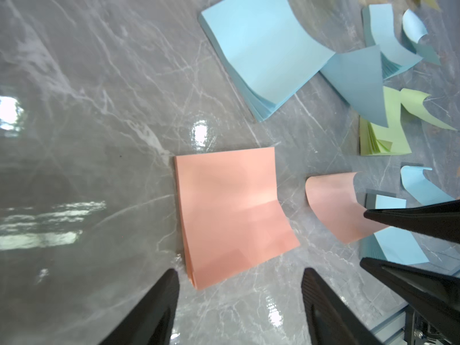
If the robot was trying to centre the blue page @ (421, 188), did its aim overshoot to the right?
No.
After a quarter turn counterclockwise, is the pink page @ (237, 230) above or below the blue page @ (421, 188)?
Below.
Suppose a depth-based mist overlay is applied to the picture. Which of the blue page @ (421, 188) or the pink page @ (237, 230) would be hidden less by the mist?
The pink page.
